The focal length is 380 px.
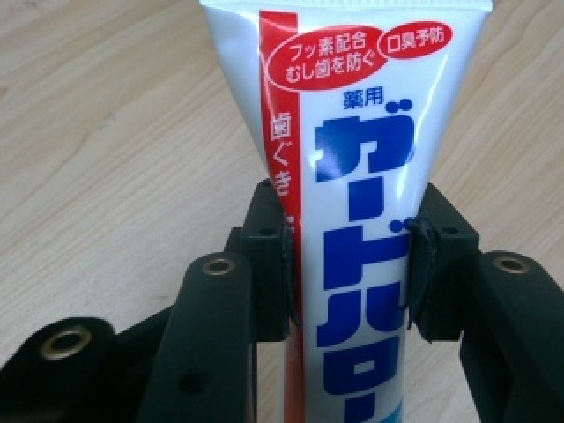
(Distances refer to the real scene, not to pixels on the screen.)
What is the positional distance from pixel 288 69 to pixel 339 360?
68mm

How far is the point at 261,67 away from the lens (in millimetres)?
77

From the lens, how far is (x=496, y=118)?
0.732ft

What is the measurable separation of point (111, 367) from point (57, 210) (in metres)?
0.176

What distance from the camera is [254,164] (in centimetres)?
21.7

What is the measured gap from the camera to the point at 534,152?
21.3 cm

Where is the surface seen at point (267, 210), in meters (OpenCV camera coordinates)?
(-0.003, 0.000, 0.090)

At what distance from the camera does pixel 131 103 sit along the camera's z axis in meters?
0.238

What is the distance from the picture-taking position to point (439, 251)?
0.077 m

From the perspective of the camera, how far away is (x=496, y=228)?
0.641 feet

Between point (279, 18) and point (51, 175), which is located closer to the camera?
point (279, 18)

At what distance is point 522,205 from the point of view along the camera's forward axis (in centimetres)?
20.0

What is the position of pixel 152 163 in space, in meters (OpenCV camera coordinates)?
(-0.072, -0.027, 0.221)

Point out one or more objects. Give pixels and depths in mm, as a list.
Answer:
- white toothpaste tube [355,159]: 80 mm

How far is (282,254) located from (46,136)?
20.8cm

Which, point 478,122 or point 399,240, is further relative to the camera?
point 478,122

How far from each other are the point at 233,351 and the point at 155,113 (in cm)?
20.6

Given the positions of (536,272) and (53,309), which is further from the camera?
(53,309)
